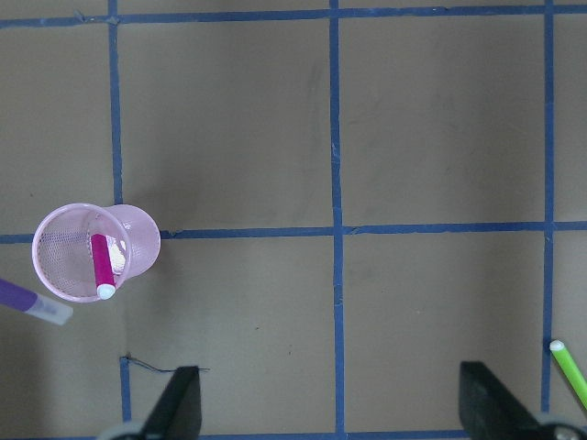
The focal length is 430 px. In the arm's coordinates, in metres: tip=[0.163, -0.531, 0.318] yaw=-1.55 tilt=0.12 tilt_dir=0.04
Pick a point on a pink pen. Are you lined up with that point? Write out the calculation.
Pink pen: pixel (103, 266)
Going straight down, the gripper lands at: (308, 273)
Offset right in the image ≈ -0.194 m
Offset up in the image ≈ 0.019 m
Image right, in the arm's axes = (cos(yaw), sin(yaw)) = (cos(-1.55), sin(-1.55)) = (0.021, -1.000)
Image up, in the arm's axes = (-sin(yaw), cos(yaw)) = (1.000, 0.021)
Move = offset right * image right + offset up * image up = -0.194 * (0.021, -1.000) + 0.019 * (1.000, 0.021) = (0.015, 0.194) m
Goal = tip + move = (0.163, -0.531) + (0.015, 0.194) = (0.178, -0.337) m
Length of the move = sqrt(0.015^2 + 0.194^2) = 0.195 m
Lined up (within 0.02 m)? 0.195 >= 0.02, so no
